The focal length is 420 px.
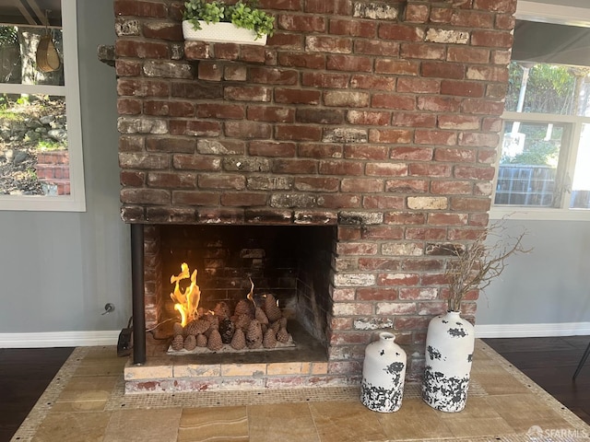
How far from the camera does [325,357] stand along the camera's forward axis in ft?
6.99

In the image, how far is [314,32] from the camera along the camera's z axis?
1797mm

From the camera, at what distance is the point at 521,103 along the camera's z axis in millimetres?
2773

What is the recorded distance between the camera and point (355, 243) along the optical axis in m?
2.02

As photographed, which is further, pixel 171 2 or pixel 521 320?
pixel 521 320

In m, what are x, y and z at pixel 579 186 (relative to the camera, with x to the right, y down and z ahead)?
(1.98, -0.24, 2.91)

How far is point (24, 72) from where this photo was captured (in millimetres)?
2367

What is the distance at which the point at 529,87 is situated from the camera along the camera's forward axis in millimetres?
2766

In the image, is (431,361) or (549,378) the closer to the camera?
(431,361)

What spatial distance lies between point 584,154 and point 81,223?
10.9 feet

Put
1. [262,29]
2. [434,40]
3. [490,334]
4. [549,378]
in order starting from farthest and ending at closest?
[490,334]
[549,378]
[434,40]
[262,29]

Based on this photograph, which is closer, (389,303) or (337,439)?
(337,439)

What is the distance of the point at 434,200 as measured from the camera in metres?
2.03

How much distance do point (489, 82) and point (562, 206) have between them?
1425 mm

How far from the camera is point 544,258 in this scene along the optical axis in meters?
2.87

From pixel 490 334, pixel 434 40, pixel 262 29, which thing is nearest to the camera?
pixel 262 29

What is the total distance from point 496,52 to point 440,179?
633 millimetres

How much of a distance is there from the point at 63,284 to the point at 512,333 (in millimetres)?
2954

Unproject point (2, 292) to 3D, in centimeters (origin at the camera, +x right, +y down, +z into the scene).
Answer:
(-173, 42, 247)

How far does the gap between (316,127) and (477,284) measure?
1.13m

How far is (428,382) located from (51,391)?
1.81 metres

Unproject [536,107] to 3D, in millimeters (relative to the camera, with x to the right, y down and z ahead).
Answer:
(1611, -758, 2787)

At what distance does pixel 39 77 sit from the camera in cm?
236
